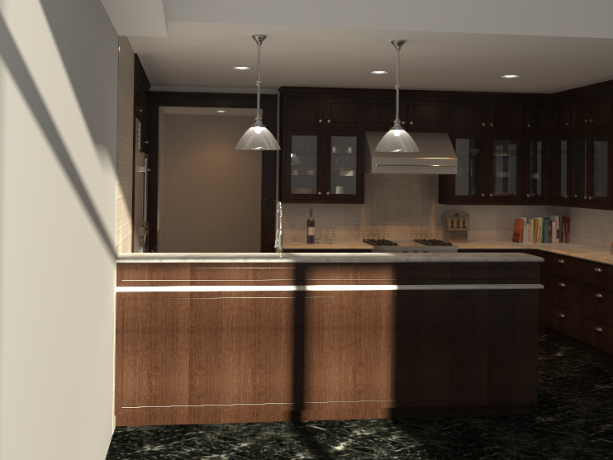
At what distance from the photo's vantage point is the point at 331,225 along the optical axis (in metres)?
8.20

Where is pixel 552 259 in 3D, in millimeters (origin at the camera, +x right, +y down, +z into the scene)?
(2525, 298, 7643)

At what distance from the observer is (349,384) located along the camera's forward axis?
4924 millimetres

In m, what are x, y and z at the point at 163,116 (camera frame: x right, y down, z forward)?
(-2.16, -1.71, 10.87)

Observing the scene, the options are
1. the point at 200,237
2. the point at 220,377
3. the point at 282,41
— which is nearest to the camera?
the point at 220,377

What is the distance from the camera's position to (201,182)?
37.5 feet

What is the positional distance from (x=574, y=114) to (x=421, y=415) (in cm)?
415

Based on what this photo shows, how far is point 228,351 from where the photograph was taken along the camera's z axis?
478 centimetres

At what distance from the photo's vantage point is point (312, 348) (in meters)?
4.87

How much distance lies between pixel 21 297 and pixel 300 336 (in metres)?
2.97

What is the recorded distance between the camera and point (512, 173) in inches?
322

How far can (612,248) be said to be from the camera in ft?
22.1

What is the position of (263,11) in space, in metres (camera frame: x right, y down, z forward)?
(-0.28, -1.40, 4.57)

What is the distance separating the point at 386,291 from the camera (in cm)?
491

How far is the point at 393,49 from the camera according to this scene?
215 inches

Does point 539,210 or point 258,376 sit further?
point 539,210

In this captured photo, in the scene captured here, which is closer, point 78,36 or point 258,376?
point 78,36

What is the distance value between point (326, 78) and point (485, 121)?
2.06 meters

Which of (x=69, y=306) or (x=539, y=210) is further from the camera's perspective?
(x=539, y=210)

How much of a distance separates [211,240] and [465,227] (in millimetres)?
4596

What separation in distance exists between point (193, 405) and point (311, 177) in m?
3.57

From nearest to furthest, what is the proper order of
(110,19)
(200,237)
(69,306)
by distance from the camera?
1. (69,306)
2. (110,19)
3. (200,237)

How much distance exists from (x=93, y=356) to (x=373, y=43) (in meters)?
2.95
